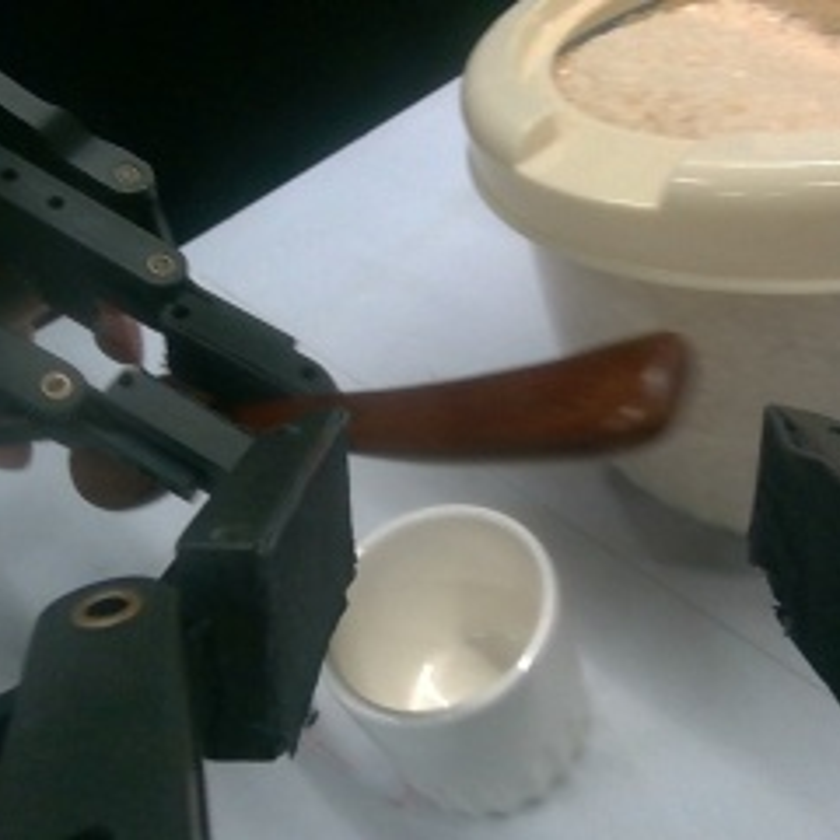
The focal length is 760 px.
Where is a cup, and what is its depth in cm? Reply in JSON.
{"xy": [456, 663], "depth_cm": 24.0}
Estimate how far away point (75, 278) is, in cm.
16.3
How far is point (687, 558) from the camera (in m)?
0.26
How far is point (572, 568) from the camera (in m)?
0.27
